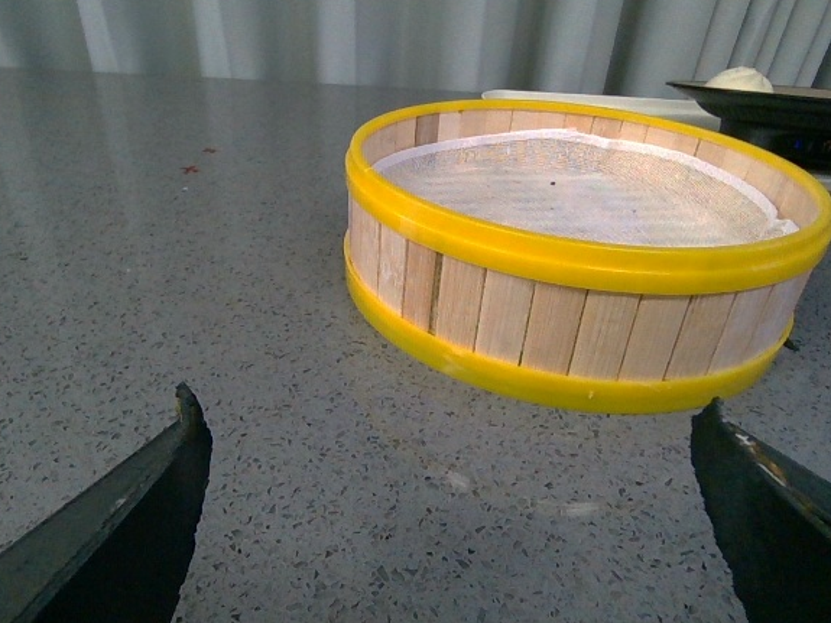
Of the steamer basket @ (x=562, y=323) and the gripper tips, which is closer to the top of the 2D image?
the steamer basket @ (x=562, y=323)

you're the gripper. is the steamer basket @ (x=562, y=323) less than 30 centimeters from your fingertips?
yes

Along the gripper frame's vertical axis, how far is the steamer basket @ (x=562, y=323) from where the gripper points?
3.4 centimeters down

